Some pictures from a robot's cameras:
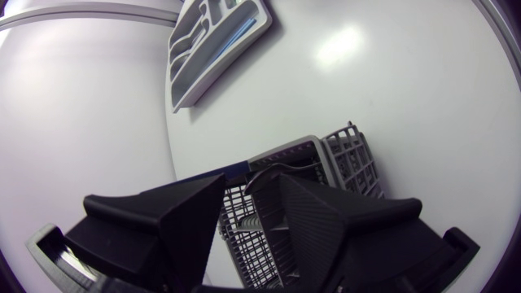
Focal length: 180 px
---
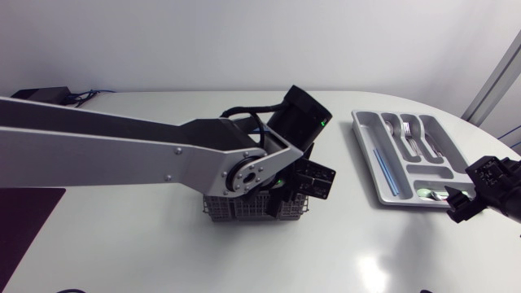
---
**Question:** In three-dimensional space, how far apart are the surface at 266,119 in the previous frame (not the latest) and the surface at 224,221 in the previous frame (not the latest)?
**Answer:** Just about 6.7 inches.

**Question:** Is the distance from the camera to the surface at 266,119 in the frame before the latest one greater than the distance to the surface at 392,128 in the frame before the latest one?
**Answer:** Yes

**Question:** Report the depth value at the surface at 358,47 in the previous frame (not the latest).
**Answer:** About 7.0 inches from the camera.

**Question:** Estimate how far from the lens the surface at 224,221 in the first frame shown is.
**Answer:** Roughly 7.5 inches.

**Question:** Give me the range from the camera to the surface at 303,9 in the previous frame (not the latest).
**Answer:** It's about 8.9 inches away.

